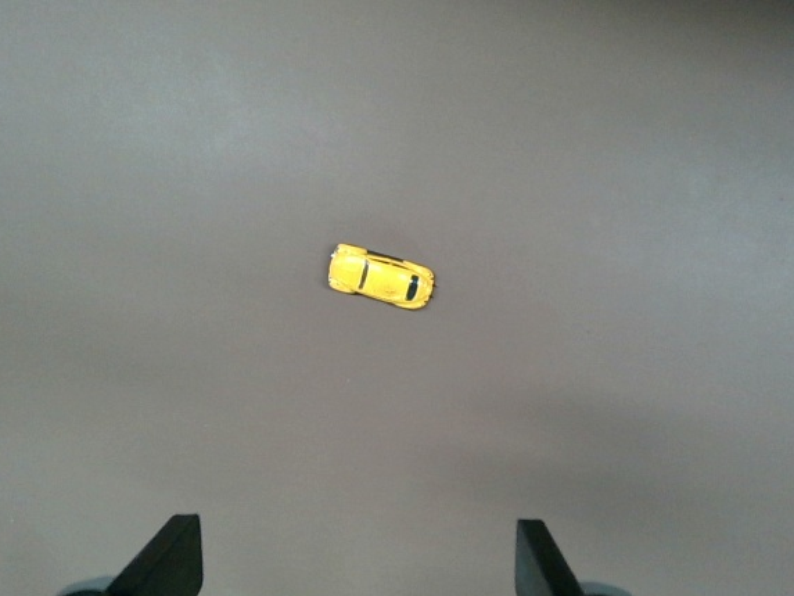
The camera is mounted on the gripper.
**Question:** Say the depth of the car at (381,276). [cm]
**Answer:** 52.7

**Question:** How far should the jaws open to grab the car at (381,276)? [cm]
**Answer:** 4.4

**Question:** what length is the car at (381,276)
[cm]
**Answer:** 10.9

